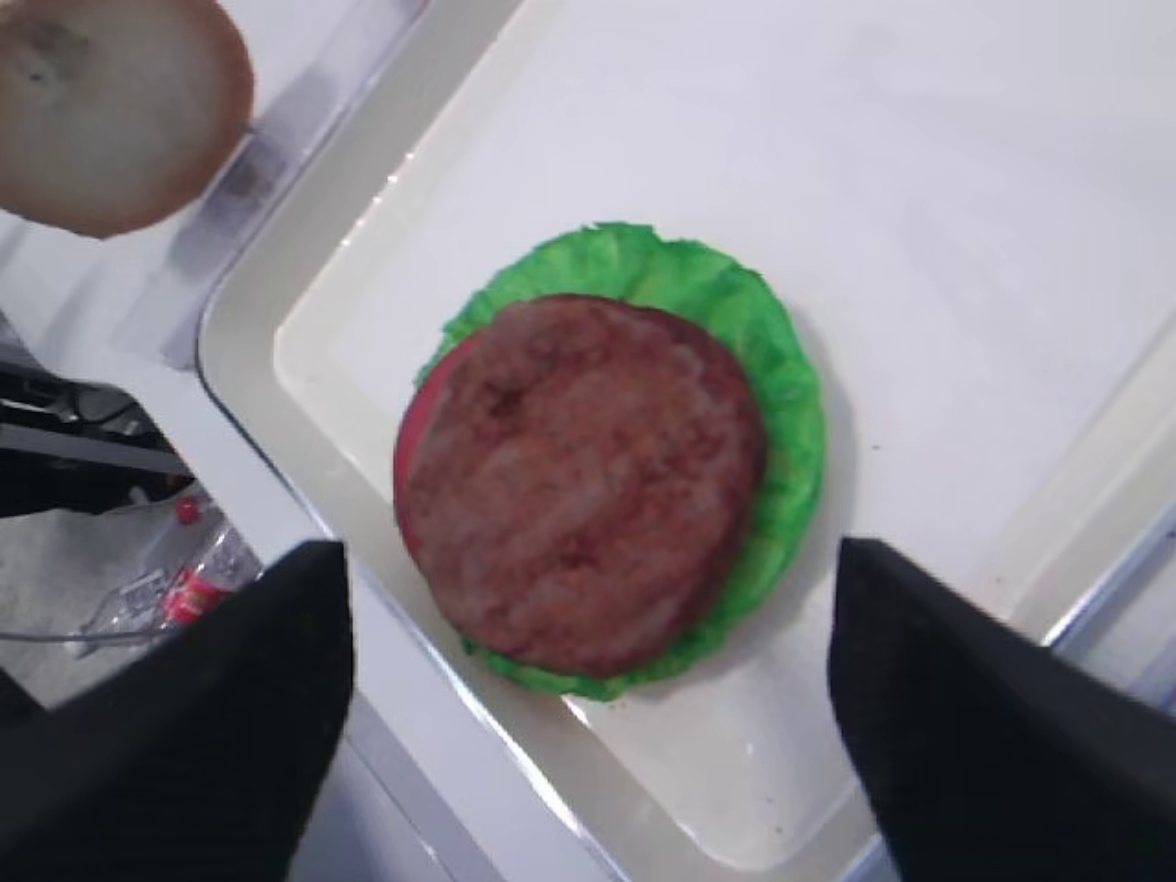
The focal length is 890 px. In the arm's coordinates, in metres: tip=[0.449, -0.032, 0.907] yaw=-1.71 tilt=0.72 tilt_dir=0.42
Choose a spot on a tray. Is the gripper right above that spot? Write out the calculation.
Tray: at (941, 175)
Where the gripper would land: (763, 602)
Gap right in the picture ≈ 0.045 m
Gap up in the picture ≈ 0.109 m
Picture right, in the arm's axes = (cos(yaw), sin(yaw)) = (cos(-1.71), sin(-1.71)) = (-0.139, -0.990)
Picture up, in the arm's axes = (-sin(yaw), cos(yaw)) = (0.990, -0.139)
Move = gap right × picture right + gap up × picture up = 0.045 × (-0.139, -0.990) + 0.109 × (0.990, -0.139) = (0.102, -0.060) m
Goal = tip + move = (0.449, -0.032) + (0.102, -0.060) = (0.551, -0.092) m
Distance to move = √(0.102² + (-0.060)²) = 0.118 m
Lined up (within 0.02 m)? 0.118 ≥ 0.02, so no
